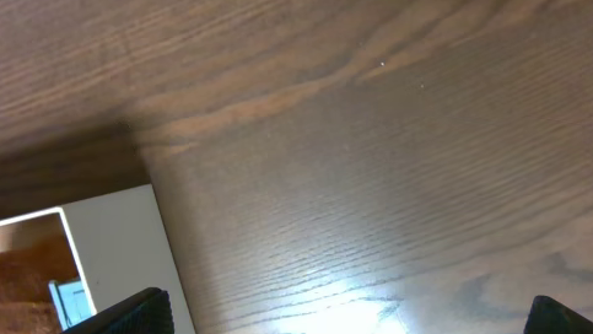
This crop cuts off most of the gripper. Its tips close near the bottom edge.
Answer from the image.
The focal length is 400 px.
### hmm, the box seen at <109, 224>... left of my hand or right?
left

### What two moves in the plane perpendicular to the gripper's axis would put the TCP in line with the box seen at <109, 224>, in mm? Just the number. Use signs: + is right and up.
(-172, -80)

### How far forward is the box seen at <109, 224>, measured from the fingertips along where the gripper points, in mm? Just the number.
178

